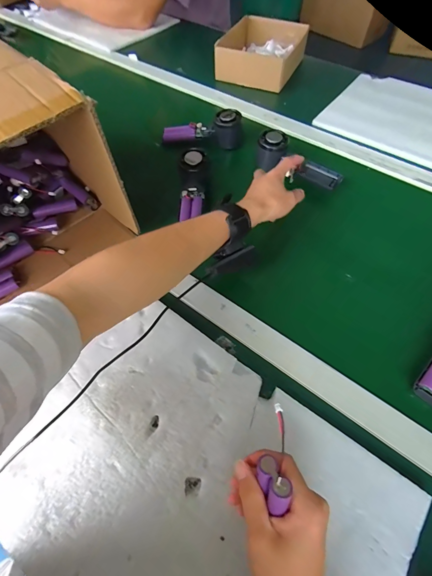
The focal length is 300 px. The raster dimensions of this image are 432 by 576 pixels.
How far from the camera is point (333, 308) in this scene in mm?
647

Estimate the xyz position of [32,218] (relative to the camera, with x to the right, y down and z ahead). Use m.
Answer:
(-0.292, -0.110, 0.476)

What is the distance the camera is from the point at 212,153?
62.9 cm

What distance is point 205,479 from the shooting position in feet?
1.023

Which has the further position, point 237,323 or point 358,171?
point 358,171

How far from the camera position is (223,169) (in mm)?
665

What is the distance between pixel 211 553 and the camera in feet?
0.926

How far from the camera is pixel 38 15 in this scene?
3.229 feet

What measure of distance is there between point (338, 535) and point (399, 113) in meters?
0.784

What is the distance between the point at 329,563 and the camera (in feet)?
0.909

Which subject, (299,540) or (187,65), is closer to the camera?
(299,540)

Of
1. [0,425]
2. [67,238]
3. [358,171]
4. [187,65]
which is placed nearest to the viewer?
[0,425]

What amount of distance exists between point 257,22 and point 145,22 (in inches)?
14.17

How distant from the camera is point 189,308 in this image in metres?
0.382

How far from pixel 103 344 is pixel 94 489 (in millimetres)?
155

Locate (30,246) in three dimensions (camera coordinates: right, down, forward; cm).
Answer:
(-28.4, -6.3, 45.8)

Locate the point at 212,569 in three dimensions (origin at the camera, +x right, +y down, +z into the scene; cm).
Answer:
(-0.3, 26.1, 27.7)

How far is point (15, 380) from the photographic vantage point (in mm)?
185

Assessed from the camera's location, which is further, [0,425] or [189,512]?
[189,512]

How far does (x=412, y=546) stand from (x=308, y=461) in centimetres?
10.7

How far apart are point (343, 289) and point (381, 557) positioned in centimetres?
45.9

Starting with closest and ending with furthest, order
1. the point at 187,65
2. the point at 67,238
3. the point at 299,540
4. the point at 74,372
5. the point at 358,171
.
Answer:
the point at 299,540, the point at 74,372, the point at 67,238, the point at 358,171, the point at 187,65

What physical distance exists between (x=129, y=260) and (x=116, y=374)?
15.3 cm
